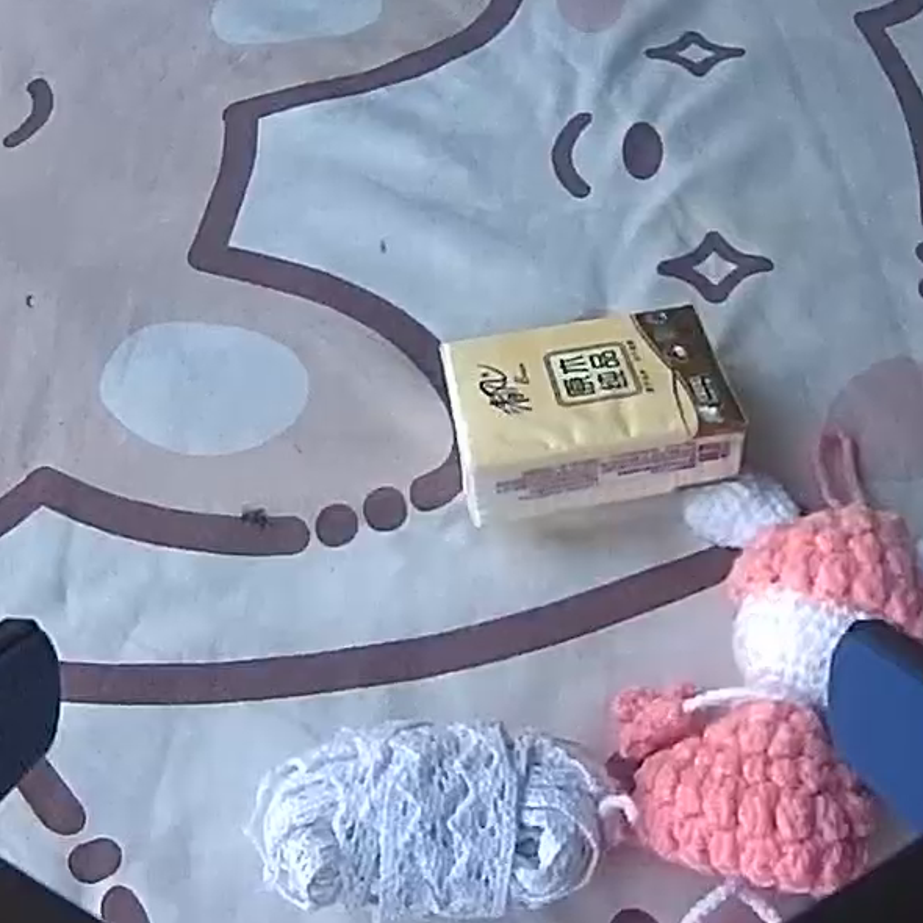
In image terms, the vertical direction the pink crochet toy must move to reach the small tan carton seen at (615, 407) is up.
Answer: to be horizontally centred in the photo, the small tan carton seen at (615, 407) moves left.
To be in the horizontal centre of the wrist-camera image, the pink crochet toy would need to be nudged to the left.
